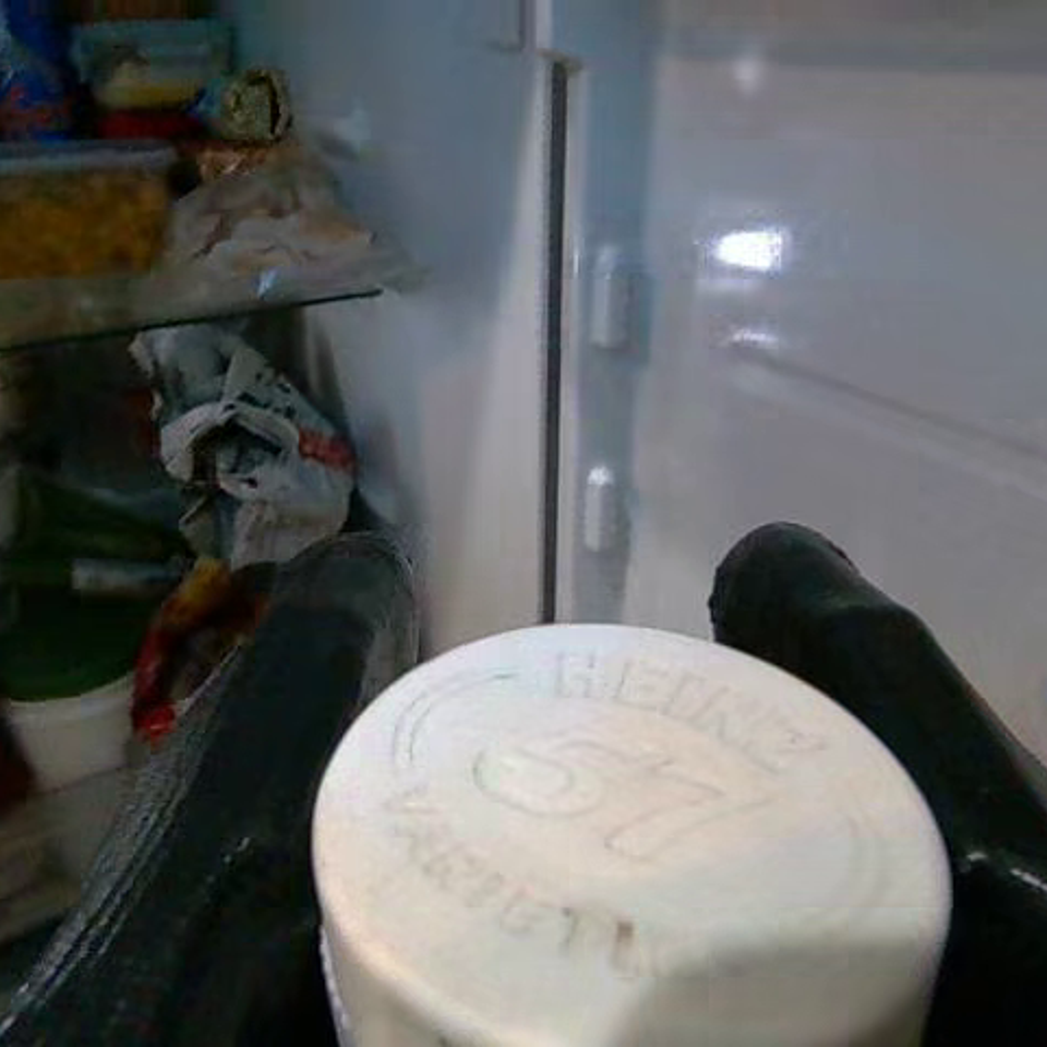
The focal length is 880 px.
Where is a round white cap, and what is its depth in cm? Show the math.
Pixel: (598, 834)
Endpoints: (315, 836), (939, 836)
Apparent size = 939 - 315 = 624 px
True size ≈ 4.0 cm
Depth = focal length × true size / apparent size = 880 × 4.0 / 624 = 5.6 cm
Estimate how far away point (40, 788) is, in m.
0.516
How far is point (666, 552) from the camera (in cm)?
32.7
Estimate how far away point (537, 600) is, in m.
0.428
